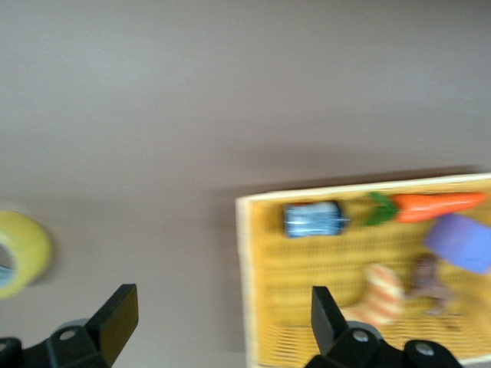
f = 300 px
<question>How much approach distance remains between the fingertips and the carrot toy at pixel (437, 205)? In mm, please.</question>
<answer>243 mm.</answer>
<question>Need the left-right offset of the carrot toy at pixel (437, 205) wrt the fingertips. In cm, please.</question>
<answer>27.7 cm to the right, more or less.</answer>
